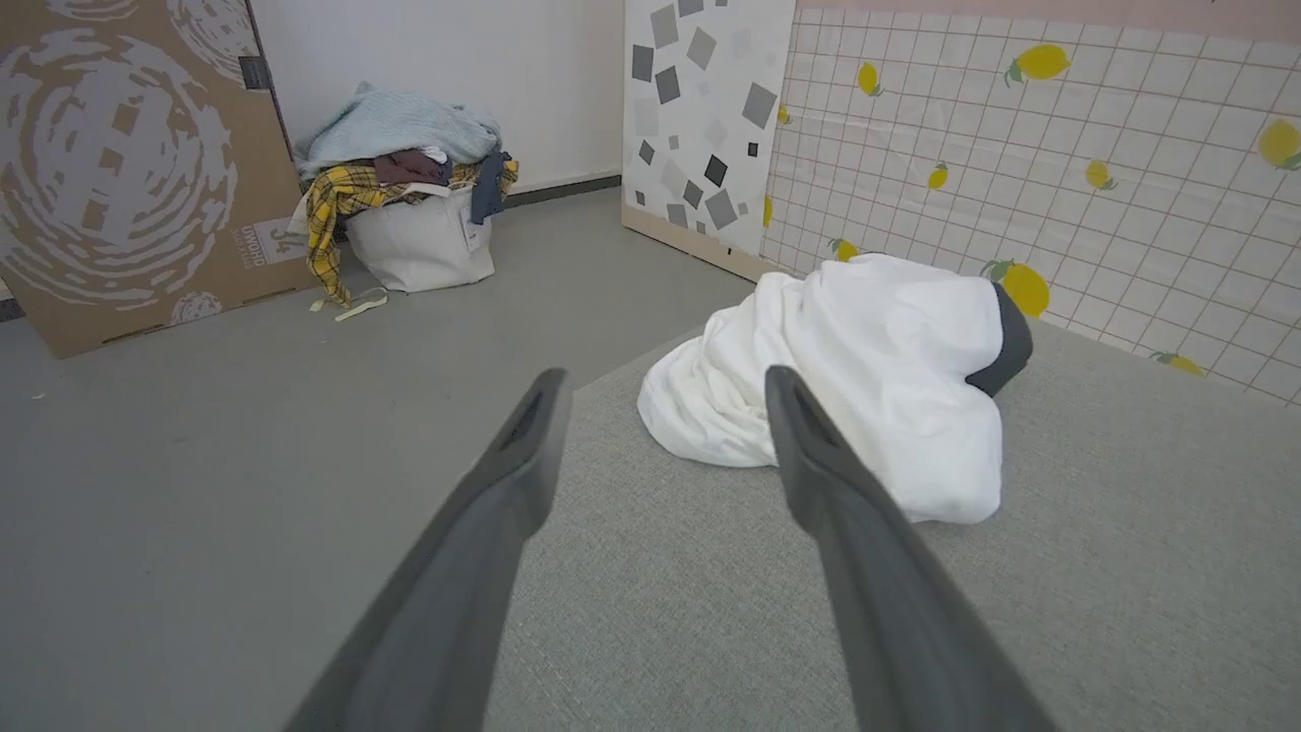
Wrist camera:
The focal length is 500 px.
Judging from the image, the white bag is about thirty-three centimetres long.
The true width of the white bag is twenty-two centimetres.
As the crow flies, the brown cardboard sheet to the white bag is fifty-six centimetres.
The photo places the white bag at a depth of one hundred twenty-one centimetres.
